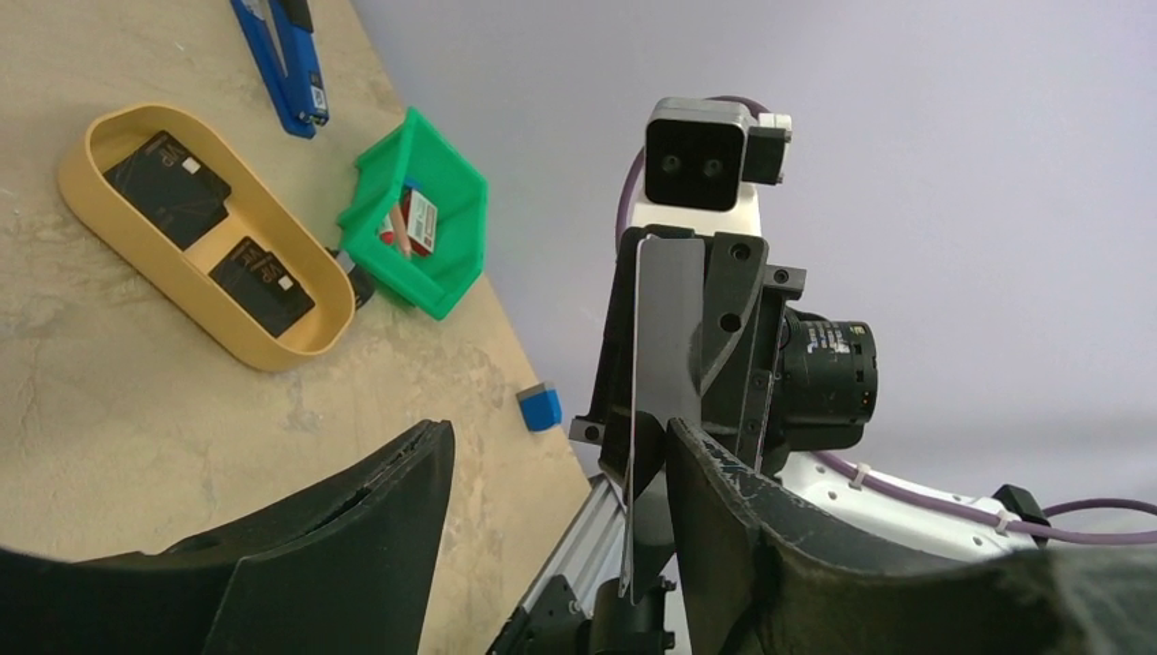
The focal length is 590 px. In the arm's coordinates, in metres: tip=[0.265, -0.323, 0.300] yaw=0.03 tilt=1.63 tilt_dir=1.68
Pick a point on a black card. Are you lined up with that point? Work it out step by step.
Black card: at (167, 183)
Spot straight below the gripper: (556, 432)
Offset right in the picture: about -0.098 m
Offset up in the picture: about 0.261 m
Picture right, in the arm's axes = (cos(yaw), sin(yaw)) = (cos(0.03), sin(0.03)) = (1.000, 0.030)
Picture up, in the arm's axes = (-sin(yaw), cos(yaw)) = (-0.030, 1.000)
Move = offset right * picture right + offset up * picture up = -0.098 * (1.000, 0.030) + 0.261 * (-0.030, 1.000) = (-0.106, 0.258) m
New position = tip + move = (0.265, -0.323) + (-0.106, 0.258) = (0.159, -0.065) m
Distance to move = sqrt((-0.106)^2 + 0.258^2) = 0.279 m
Lined up (within 0.02 m)? 0.279 >= 0.02, so no
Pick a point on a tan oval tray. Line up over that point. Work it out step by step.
Tan oval tray: at (118, 133)
Spot straight below the gripper: (556, 432)
Offset right in the picture: about -0.134 m
Offset up in the picture: about 0.259 m
Picture right, in the arm's axes = (cos(yaw), sin(yaw)) = (cos(0.03), sin(0.03)) = (1.000, 0.030)
Picture up, in the arm's axes = (-sin(yaw), cos(yaw)) = (-0.030, 1.000)
Move = offset right * picture right + offset up * picture up = -0.134 * (1.000, 0.030) + 0.259 * (-0.030, 1.000) = (-0.142, 0.255) m
New position = tip + move = (0.265, -0.323) + (-0.142, 0.255) = (0.123, -0.068) m
Distance to move = sqrt((-0.142)^2 + 0.255^2) = 0.292 m
Lined up to begin with (within 0.02 m)? 0.292 >= 0.02, so no
